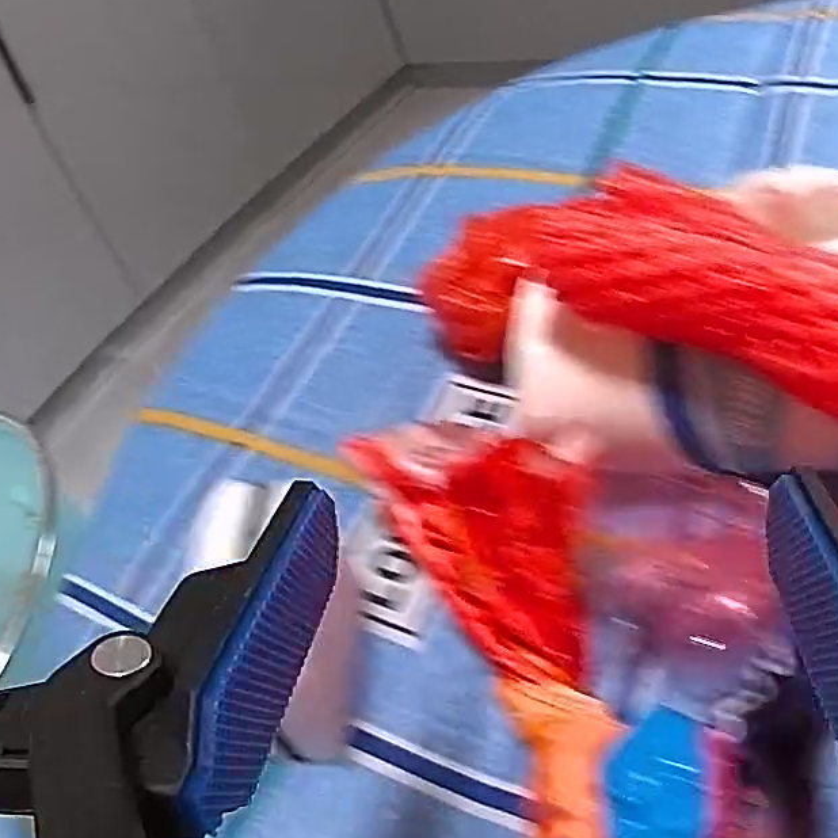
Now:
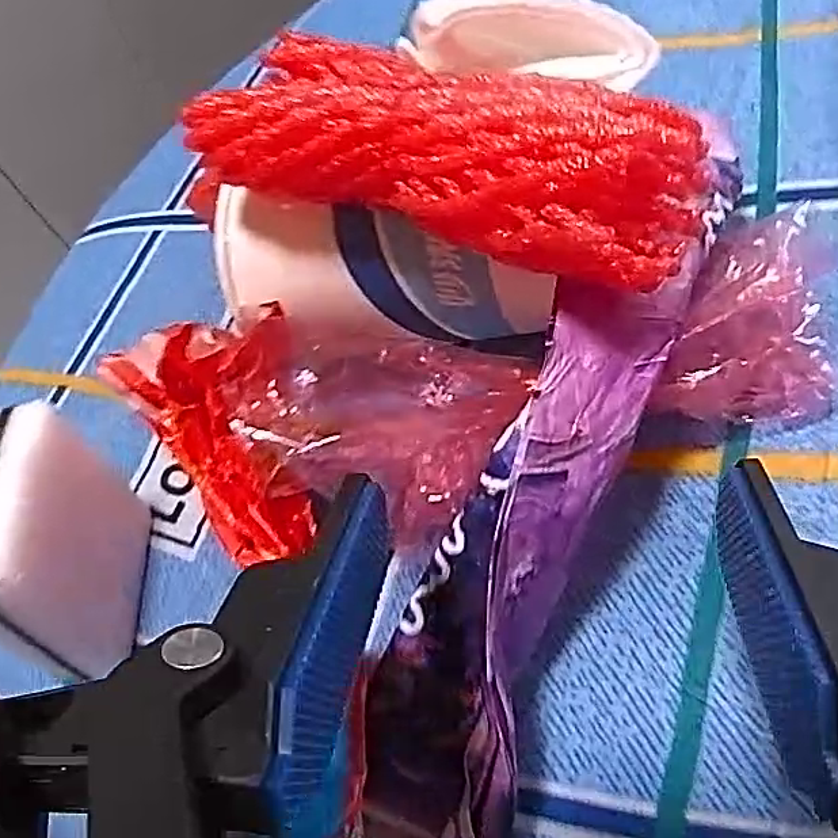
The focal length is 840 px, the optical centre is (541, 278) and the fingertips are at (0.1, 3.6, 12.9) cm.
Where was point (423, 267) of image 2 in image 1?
[721, 407]
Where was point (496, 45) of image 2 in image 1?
[821, 217]
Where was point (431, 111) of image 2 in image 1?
[809, 284]
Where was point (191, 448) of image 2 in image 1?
[464, 547]
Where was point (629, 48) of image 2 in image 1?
out of view
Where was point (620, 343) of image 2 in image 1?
out of view
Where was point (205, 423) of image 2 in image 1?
[493, 528]
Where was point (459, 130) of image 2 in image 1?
[837, 307]
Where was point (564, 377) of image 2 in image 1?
out of view
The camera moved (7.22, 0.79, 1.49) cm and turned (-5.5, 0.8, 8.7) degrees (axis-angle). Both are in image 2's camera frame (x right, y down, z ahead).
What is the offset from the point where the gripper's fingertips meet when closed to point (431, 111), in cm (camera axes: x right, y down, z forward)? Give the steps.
Same point in image 1: (809, 284)
Lens distortion: small
Corrected for the turn = (809, 284) rotated by (5.5, -0.8, -8.7) degrees = (789, 164)
Disparity in x = 789 - 431 = 358 px
Pixels from centre = 789 - 541 = 248 px
Depth = (focal length · move right - pixels from centre · move ahead) / disparity = (840 · 7.22 - 248 · 1.49) / 358 = (6064.8 - 369.52) / 358 = 5695.28 / 358 = 15.9 cm
Right of the camera = (x - centre x) · depth / focal length = (431 - 541) · 15.9 / 840 = -2.1 cm
Down from the camera = (y - centre y) · depth / focal length = (111 - 278) · 15.9 / 840 = -3.2 cm
From the fingertips = (right, down, depth) - fingertips = (-2.1, -3.2, 15.9) - (0.1, 3.6, 12.9) = (-2.2, -6.8, 3.0) cm
Between the fingers? no
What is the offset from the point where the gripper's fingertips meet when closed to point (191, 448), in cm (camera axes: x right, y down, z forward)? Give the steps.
Same point in image 1: (464, 547)
Lens distortion: too large to triangulate
Depth ≈ 18.0 cm
Right of the camera ≈ -8.1 cm
Down from the camera ≈ 3.9 cm
From the fingertips = (right, down, depth) - fingertips = (-8.1, 3.9, 18.0) - (0.1, 3.6, 12.9) = (-8.2, 0.3, 5.1) cm
Between the fingers? no
